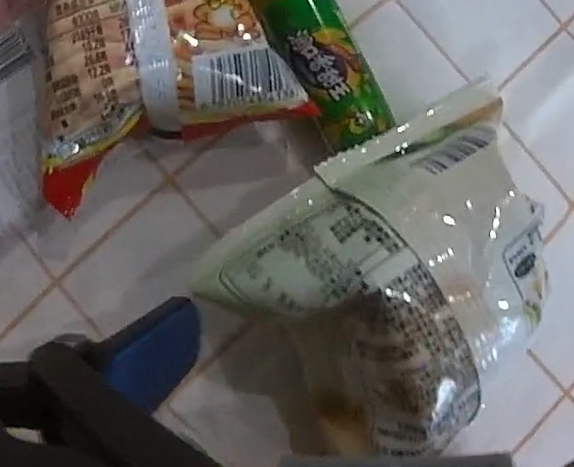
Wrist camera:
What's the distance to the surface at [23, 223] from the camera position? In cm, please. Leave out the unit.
17.9
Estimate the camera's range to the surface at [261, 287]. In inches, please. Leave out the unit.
5.7
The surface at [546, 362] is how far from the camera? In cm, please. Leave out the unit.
20.1
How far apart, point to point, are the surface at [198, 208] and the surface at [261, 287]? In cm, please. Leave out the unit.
5.4
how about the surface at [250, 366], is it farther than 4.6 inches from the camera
Yes
